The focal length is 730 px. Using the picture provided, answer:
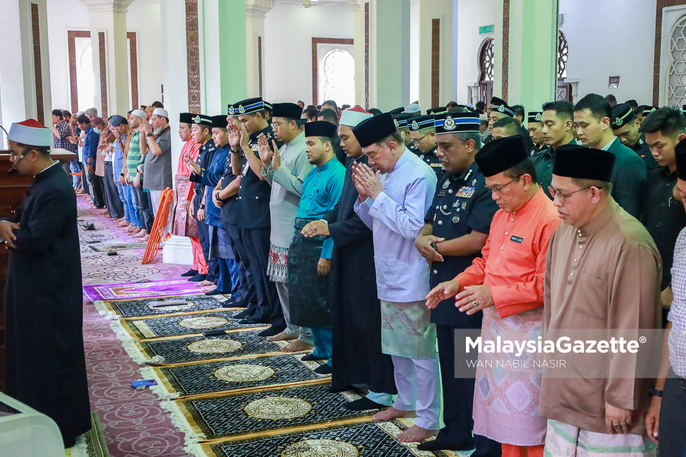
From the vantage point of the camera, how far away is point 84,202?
13.1 m

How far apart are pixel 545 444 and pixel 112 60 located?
531 inches

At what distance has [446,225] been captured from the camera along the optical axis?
115 inches

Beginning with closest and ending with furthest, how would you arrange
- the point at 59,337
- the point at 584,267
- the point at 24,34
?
the point at 584,267 < the point at 59,337 < the point at 24,34

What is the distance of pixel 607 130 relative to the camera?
12.8 feet

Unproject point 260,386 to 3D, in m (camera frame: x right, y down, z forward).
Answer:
(-0.45, 0.86, 4.01)

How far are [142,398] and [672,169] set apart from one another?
2.88 metres

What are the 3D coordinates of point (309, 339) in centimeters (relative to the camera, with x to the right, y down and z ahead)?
(-21, 72, 476)

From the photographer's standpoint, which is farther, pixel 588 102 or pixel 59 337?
pixel 588 102

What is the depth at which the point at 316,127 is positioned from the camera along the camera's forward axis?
161 inches

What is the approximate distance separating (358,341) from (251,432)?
716 mm

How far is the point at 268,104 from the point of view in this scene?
5124 mm

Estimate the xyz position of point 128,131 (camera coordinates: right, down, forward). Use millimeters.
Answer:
(-2823, -1277, 9692)

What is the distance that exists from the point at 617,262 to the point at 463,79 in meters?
14.8

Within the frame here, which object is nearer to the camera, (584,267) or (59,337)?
(584,267)

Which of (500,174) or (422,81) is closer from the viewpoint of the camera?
(500,174)

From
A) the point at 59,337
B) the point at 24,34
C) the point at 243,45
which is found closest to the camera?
the point at 59,337

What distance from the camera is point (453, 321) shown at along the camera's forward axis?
287 cm

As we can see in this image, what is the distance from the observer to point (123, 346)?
4773 millimetres

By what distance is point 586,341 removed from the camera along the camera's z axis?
2074mm

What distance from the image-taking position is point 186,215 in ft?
22.0

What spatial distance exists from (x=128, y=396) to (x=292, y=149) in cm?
178

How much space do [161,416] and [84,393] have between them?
47 cm
